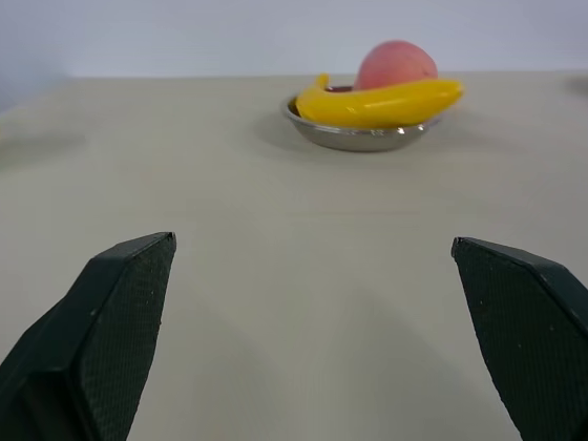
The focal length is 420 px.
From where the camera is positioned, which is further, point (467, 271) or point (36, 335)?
point (467, 271)

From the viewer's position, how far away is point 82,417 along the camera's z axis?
0.059m

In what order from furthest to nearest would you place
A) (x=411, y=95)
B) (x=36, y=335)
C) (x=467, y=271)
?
(x=411, y=95) → (x=467, y=271) → (x=36, y=335)

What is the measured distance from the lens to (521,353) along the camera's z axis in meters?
0.074

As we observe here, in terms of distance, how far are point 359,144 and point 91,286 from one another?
0.992 ft

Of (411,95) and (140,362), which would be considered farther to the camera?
(411,95)

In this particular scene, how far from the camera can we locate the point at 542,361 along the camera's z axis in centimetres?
6.9

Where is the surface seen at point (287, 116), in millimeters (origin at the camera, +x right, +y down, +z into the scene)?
(-6, -93, 370)

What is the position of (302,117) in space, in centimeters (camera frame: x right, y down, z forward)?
(0.8, -9.3, 37.2)

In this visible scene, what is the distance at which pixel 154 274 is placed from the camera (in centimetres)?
8.7

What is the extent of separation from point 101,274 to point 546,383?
77mm

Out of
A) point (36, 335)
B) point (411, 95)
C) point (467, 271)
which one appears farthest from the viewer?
point (411, 95)

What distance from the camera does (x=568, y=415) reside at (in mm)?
64

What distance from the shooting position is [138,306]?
0.250 ft

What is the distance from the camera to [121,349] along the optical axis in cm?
6.8

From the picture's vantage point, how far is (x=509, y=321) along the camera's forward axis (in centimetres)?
7.9

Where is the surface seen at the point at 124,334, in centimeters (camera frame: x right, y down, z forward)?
(-2.9, 1.9, 6.9)

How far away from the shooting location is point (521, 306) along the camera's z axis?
75mm

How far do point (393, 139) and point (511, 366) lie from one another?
287 mm
